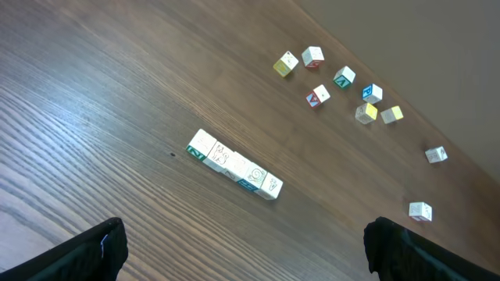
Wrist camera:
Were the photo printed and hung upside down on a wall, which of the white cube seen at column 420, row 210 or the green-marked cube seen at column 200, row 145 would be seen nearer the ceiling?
the white cube
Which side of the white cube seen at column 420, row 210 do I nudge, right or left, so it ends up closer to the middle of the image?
right
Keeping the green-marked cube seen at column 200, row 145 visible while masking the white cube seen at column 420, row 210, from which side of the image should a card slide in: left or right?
right
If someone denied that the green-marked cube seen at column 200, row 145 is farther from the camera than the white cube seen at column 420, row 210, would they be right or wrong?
right
